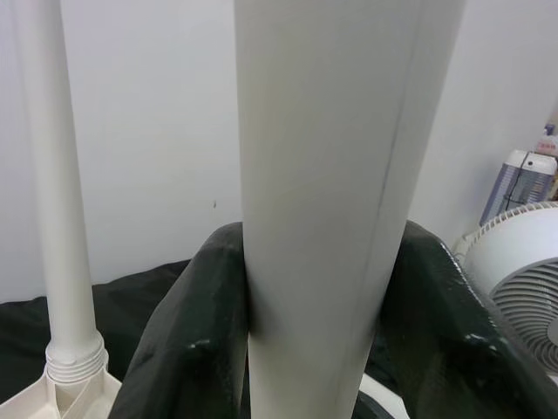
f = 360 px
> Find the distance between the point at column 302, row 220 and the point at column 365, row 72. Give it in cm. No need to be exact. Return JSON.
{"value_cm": 3}
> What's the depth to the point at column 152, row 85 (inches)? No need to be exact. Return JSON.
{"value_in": 19}
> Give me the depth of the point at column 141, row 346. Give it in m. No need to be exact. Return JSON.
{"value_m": 0.06}
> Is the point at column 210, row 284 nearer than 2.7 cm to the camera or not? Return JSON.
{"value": false}
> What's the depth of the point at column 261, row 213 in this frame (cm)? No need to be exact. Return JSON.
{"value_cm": 6}
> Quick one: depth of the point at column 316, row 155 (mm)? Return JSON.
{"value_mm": 57}
